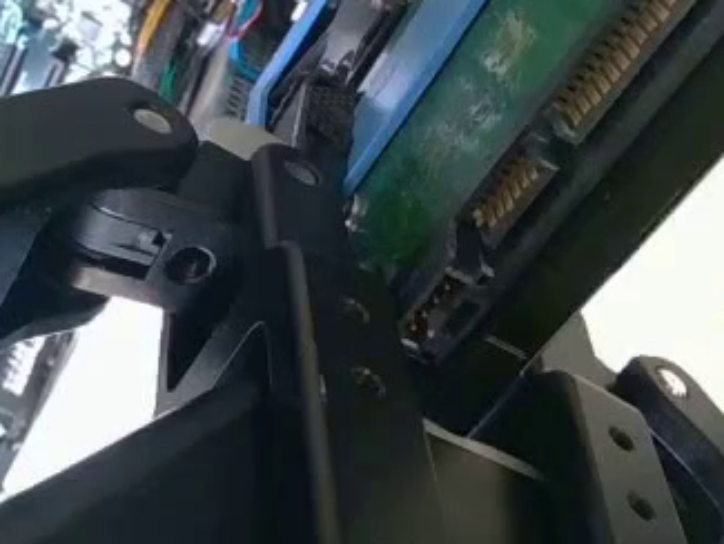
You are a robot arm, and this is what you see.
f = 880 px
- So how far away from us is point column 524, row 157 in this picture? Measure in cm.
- approx. 10.0 centimeters
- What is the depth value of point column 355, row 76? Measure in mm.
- approx. 148 millimeters
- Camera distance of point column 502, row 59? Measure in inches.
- approx. 4.3 inches
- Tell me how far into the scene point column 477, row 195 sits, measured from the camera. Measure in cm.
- approx. 10.5 centimeters
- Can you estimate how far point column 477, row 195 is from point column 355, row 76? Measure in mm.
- approx. 51 millimeters
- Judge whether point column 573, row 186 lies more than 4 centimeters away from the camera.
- yes
